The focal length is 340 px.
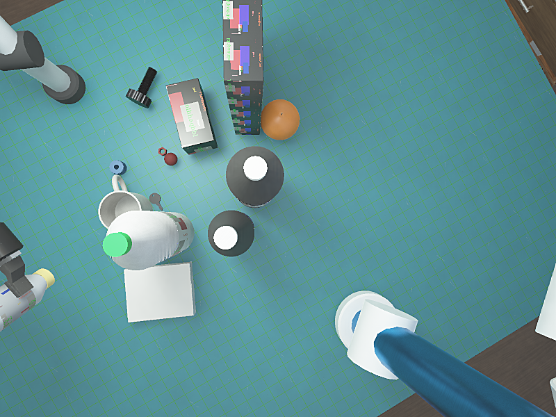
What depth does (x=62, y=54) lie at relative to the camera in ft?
2.391

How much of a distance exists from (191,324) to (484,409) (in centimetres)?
54.1

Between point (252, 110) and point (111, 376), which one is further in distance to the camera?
point (111, 376)

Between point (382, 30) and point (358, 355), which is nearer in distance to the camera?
point (358, 355)

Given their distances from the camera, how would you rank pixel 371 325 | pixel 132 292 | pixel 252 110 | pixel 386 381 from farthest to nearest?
pixel 386 381 > pixel 132 292 > pixel 371 325 > pixel 252 110

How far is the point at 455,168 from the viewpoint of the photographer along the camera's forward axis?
78.4cm

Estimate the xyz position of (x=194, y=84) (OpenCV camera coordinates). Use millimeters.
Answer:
(-164, -243, 674)

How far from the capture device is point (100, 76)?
733mm

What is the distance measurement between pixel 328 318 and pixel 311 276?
0.330 feet

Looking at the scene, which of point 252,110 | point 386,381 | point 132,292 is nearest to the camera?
point 252,110

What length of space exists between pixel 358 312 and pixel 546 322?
35.1 centimetres

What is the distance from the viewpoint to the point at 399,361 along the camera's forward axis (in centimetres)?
54.5

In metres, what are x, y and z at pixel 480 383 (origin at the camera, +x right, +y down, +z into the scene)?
(0.255, 0.221, 0.434)

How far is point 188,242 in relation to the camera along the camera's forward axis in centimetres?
69.7

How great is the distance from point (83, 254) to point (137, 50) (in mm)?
448

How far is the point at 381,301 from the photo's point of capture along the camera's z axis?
28.72 inches

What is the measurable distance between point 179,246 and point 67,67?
440 mm

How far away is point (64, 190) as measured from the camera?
2.371 ft

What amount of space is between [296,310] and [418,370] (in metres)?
0.297

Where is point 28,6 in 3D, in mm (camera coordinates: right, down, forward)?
(-1165, -944, 1609)

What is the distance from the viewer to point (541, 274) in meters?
0.793

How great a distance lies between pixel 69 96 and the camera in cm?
69.6

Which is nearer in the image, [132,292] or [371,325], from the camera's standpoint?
[371,325]
